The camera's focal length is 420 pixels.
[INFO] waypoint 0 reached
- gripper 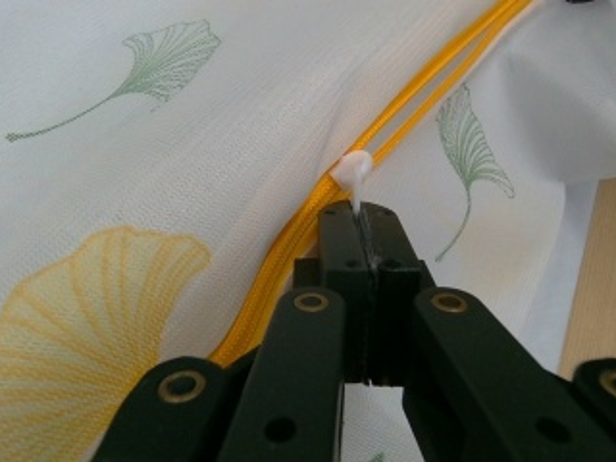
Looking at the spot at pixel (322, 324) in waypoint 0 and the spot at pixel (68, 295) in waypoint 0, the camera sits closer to the spot at pixel (322, 324) in waypoint 0.
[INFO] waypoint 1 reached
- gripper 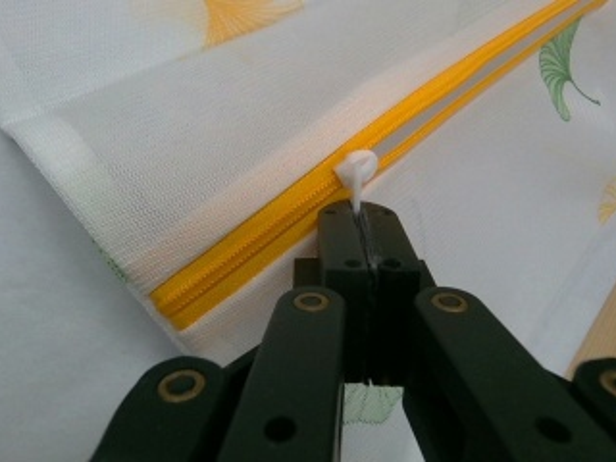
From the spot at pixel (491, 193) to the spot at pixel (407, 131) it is 4.7 cm.
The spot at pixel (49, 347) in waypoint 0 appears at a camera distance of 10.3 cm.
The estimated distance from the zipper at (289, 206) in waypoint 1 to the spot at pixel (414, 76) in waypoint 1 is 8.5 cm.
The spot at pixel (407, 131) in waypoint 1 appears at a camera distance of 15.7 cm.
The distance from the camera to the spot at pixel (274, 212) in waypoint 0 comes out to 12.0 cm.
